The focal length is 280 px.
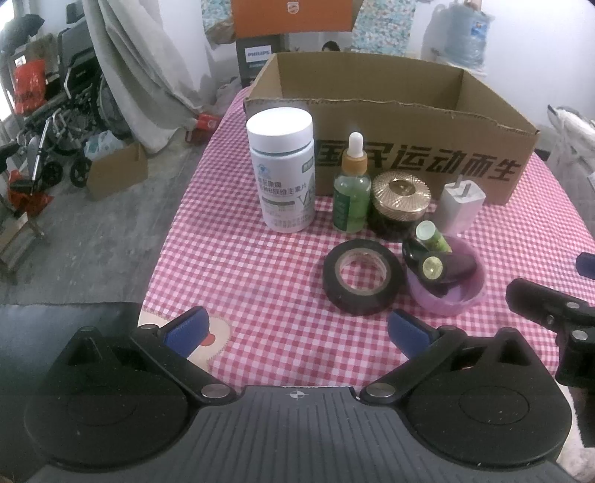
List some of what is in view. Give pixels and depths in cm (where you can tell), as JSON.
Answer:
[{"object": "green glass dropper bottle", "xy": [351, 193]}, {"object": "tall white plastic supplement bottle", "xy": [283, 171], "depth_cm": 21.0}, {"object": "ribbed gold lid", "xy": [400, 206], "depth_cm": 22.5}, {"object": "red-and-white checked tablecloth", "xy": [260, 268], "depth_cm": 24.4}, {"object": "white plug-in charger cube", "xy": [461, 208], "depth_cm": 22.5}]

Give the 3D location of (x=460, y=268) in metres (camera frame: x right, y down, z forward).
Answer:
(0.124, 0.017, 0.187)

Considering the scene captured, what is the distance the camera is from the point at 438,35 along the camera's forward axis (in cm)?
117.3

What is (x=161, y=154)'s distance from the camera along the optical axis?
4.111 ft

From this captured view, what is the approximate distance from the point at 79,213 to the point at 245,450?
4.745ft

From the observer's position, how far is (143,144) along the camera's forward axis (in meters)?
1.145

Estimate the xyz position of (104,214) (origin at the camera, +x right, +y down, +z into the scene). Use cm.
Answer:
(-85.2, -13.8, 100.7)

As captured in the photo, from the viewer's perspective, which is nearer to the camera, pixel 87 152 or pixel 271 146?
pixel 271 146

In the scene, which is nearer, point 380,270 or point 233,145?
point 380,270

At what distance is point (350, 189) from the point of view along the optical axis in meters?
0.225

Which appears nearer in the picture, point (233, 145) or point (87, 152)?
point (233, 145)

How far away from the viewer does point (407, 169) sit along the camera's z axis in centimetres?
25.9

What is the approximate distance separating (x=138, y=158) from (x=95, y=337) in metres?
1.306

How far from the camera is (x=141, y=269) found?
815 mm

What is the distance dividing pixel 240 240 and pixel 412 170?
18.5cm

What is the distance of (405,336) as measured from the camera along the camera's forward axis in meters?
0.121

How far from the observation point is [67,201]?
1108 mm

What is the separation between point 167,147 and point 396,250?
1.388 metres
